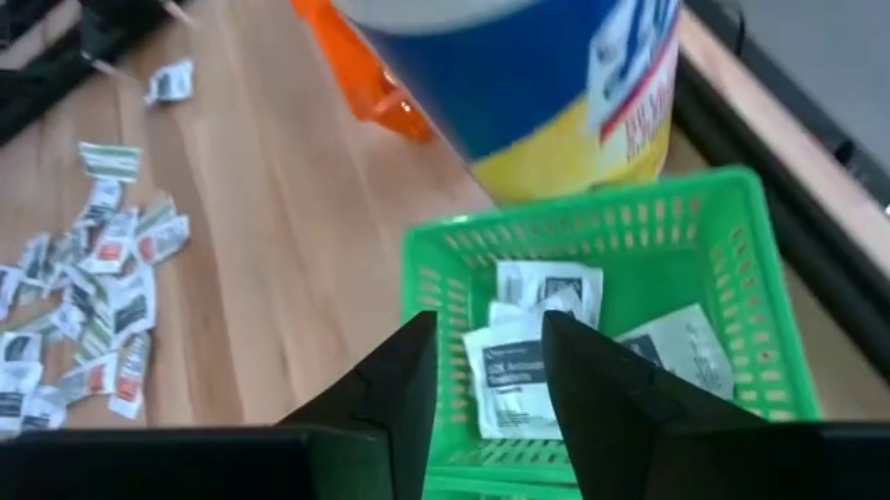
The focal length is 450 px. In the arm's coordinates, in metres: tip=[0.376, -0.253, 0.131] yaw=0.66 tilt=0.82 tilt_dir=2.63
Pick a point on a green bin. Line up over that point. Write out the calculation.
Green bin: pixel (675, 234)
Spot straight below the gripper: (577, 377)
Gap right in the image ~ 0.056 m
Gap up in the image ~ 0.062 m
Image right, in the arm's axes = (cos(yaw), sin(yaw)) = (cos(0.66), sin(0.66)) = (0.790, 0.613)
Image up, in the arm's axes = (-sin(yaw), cos(yaw)) = (-0.613, 0.790)
Move = gap right * image right + gap up * image up = 0.056 * (0.790, 0.613) + 0.062 * (-0.613, 0.790) = (0.006, 0.083) m
Target = tip + move = (0.376, -0.253) + (0.006, 0.083) = (0.382, -0.170) m
Distance to move = sqrt(0.006**2 + 0.083**2) = 0.083 m
Lined up before the move (within 0.02 m)? 0.083 >= 0.02, so no
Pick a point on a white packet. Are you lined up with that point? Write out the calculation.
White packet: pixel (533, 279)
Spot straight below the gripper: (577, 377)
Gap right in the image ~ -0.015 m
Gap up in the image ~ 0.048 m
Image right, in the arm's axes = (cos(yaw), sin(yaw)) = (cos(0.66), sin(0.66)) = (0.790, 0.613)
Image up, in the arm's axes = (-sin(yaw), cos(yaw)) = (-0.613, 0.790)
Move = gap right * image right + gap up * image up = -0.015 * (0.790, 0.613) + 0.048 * (-0.613, 0.790) = (-0.041, 0.029) m
Target = tip + move = (0.376, -0.253) + (-0.041, 0.029) = (0.335, -0.224) m
Distance to move = sqrt((-0.041)**2 + 0.029**2) = 0.050 m
Lined up (within 0.02 m)? 0.050 >= 0.02, so no
